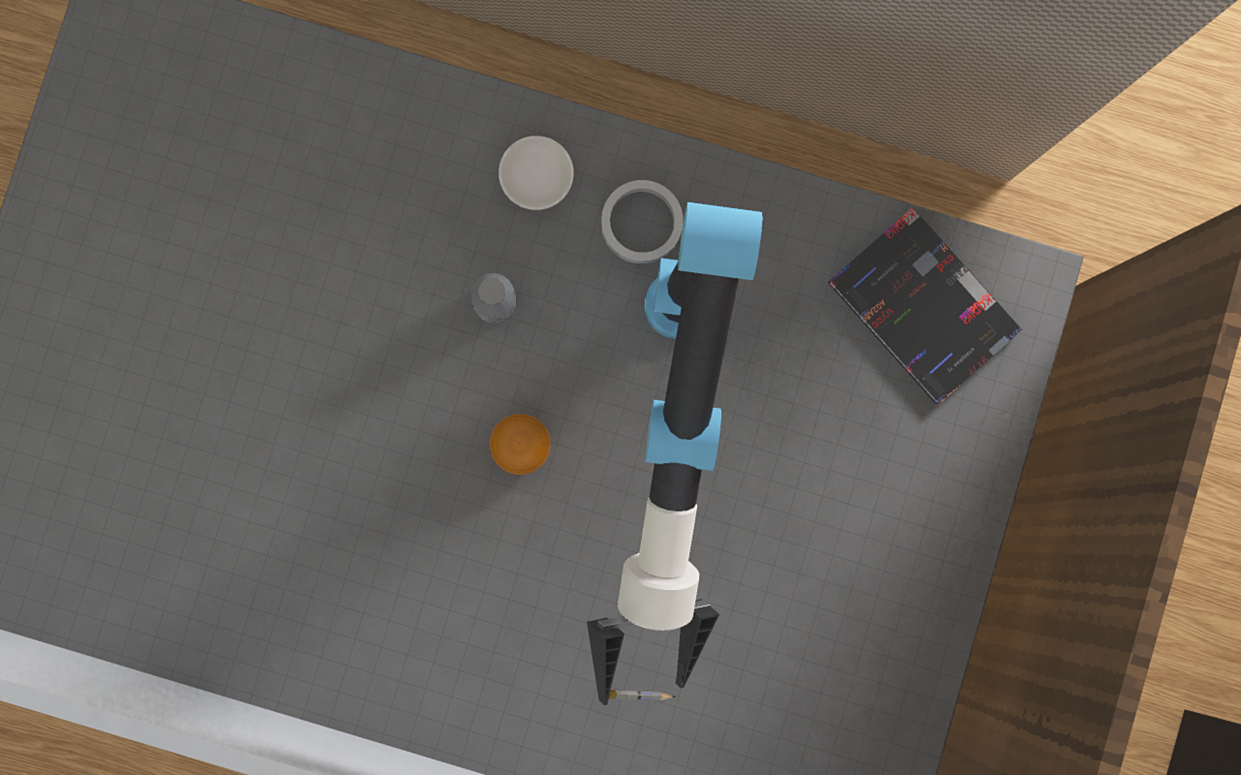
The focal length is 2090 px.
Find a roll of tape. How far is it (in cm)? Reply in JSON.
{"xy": [657, 192], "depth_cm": 244.8}
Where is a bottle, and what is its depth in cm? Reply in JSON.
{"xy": [493, 298], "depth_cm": 234.0}
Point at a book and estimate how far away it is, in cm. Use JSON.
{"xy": [925, 306], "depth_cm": 245.4}
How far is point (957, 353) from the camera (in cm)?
245.1
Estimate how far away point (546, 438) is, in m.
2.40
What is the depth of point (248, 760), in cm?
202.2
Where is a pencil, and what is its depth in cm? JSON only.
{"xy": [639, 695], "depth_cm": 209.4}
